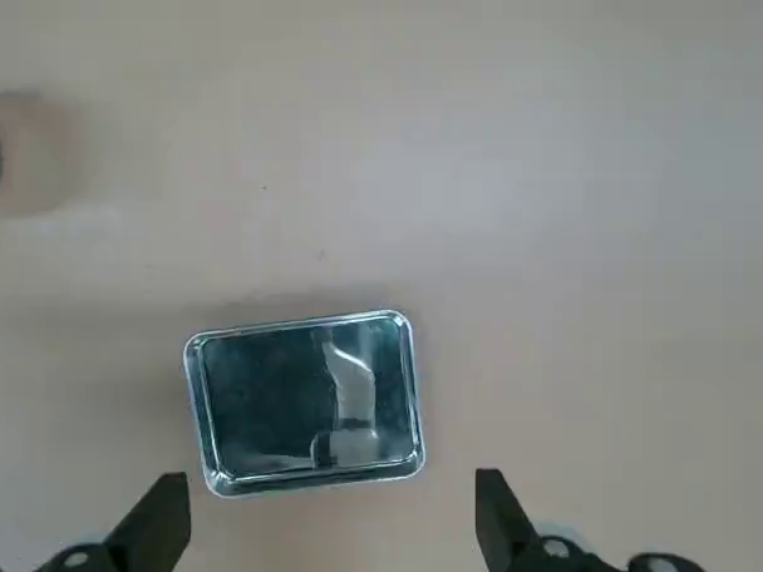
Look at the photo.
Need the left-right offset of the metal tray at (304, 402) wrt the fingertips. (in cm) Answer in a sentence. The lateral shift required before the jaws line up with the metal tray at (304, 402) is 6 cm left.
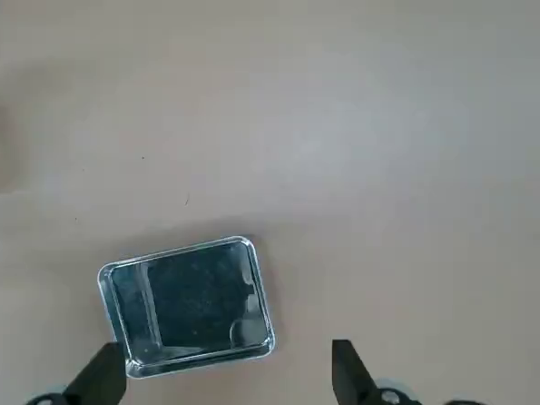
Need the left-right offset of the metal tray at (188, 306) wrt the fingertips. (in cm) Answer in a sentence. The lateral shift required before the jaws line up with the metal tray at (188, 306) is 10 cm left.
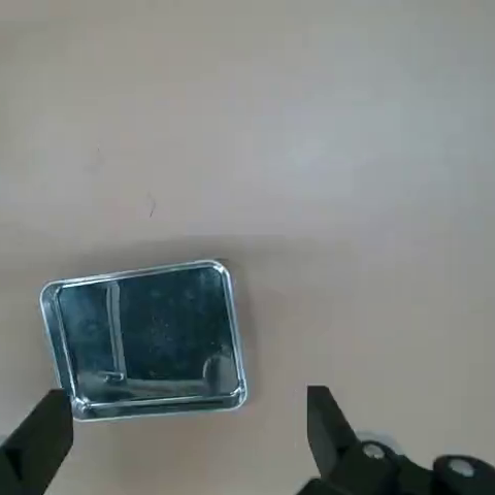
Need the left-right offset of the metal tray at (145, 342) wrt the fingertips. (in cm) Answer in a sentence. The lateral shift required before the jaws line up with the metal tray at (145, 342) is 9 cm left.
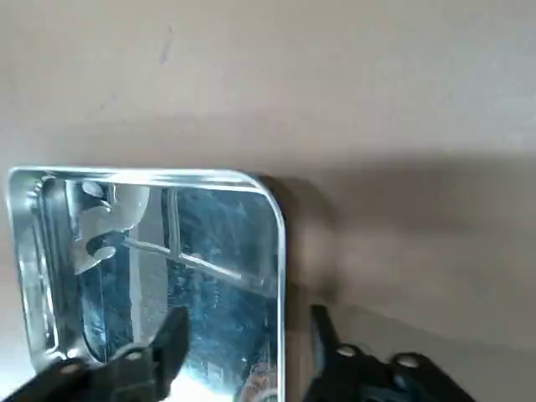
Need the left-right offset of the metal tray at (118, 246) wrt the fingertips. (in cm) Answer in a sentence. The lateral shift required before the jaws line up with the metal tray at (118, 246) is 10 cm left.
